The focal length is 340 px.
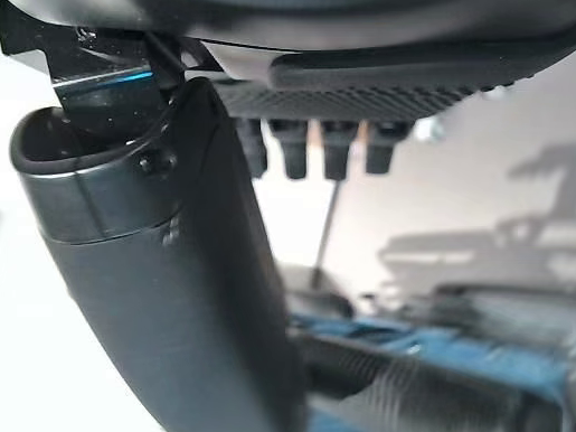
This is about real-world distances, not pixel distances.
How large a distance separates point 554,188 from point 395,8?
0.718m

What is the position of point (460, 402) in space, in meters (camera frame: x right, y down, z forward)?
(0.094, 0.102, 0.180)

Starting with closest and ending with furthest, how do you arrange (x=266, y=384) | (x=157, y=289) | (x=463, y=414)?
1. (x=157, y=289)
2. (x=266, y=384)
3. (x=463, y=414)

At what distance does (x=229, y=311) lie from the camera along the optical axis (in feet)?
0.271

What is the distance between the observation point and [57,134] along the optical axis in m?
0.062

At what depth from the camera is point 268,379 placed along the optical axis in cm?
10.0

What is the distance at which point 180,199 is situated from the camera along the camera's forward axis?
65 mm

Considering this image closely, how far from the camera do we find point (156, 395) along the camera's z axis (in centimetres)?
8.9

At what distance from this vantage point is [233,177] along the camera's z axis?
0.252ft

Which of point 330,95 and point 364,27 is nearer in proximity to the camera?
point 364,27

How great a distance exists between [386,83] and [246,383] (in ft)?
0.276

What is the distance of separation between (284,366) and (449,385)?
5.16 inches

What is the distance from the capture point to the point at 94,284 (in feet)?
0.222

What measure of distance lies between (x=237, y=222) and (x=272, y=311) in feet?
0.102

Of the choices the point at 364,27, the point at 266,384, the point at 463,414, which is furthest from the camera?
the point at 463,414

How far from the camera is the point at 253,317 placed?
3.51 inches

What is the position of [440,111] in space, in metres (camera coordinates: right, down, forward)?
(0.042, -0.029, 0.093)

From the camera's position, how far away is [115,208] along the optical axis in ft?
0.201

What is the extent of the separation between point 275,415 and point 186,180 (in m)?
0.082

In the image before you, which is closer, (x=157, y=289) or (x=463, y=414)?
(x=157, y=289)

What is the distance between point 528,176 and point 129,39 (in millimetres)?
745

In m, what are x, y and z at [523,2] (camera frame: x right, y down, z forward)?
(0.033, -0.030, 0.047)
